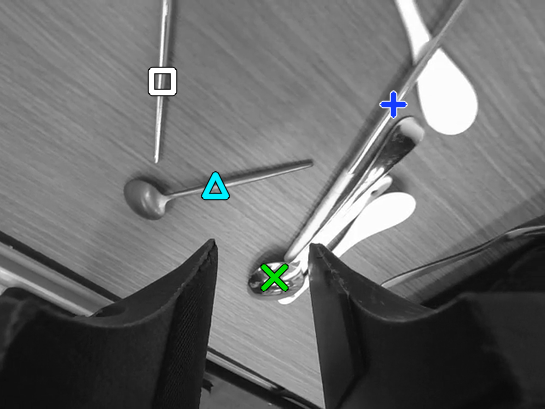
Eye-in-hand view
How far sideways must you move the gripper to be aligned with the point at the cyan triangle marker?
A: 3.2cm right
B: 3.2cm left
B: 3.2cm left
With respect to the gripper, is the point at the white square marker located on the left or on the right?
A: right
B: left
B: left
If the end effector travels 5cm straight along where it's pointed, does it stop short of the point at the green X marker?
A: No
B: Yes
A: No
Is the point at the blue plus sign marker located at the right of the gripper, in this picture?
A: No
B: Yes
B: Yes
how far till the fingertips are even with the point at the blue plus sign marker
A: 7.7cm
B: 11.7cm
A: 7.7cm
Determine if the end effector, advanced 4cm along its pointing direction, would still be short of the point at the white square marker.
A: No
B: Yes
B: Yes
